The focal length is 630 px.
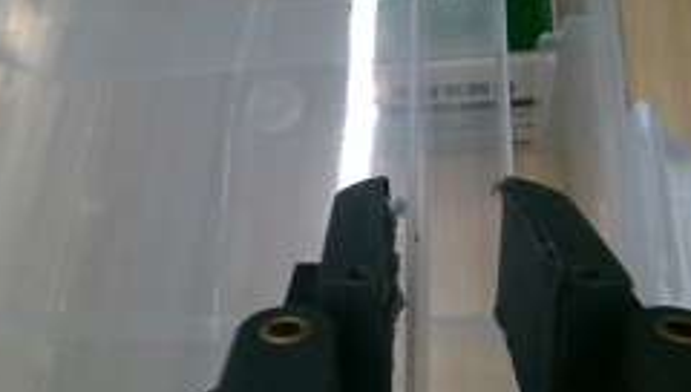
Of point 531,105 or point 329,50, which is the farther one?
point 531,105

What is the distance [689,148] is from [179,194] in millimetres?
176

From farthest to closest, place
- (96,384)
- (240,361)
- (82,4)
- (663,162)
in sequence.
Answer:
(82,4) > (96,384) > (663,162) > (240,361)

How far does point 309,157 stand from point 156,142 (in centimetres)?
5.6

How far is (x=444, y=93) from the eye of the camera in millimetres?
241

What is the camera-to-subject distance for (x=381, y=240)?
0.292 feet

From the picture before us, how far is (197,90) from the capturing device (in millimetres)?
222

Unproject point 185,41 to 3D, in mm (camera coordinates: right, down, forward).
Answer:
(-58, -56, 229)

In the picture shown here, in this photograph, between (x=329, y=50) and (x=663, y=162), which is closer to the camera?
(x=663, y=162)

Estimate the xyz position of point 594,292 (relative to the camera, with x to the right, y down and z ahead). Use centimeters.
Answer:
(3.0, 1.2, 7.3)

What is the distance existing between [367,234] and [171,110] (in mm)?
151

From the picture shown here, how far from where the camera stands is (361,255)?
0.278 feet

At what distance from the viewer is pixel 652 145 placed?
6.83 inches

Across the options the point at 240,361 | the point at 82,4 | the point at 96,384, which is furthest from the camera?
the point at 82,4

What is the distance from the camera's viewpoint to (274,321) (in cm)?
7.4

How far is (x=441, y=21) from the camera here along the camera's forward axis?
8.95 inches

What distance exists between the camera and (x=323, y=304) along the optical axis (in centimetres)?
7.8

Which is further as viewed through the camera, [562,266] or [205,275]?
[205,275]

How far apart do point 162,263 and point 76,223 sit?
0.04 meters

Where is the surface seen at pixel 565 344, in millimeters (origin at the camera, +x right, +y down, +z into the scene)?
(27, 18, 75)

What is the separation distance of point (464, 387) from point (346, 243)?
0.592 feet

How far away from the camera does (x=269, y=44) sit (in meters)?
0.22

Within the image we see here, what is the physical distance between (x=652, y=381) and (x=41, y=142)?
0.22m
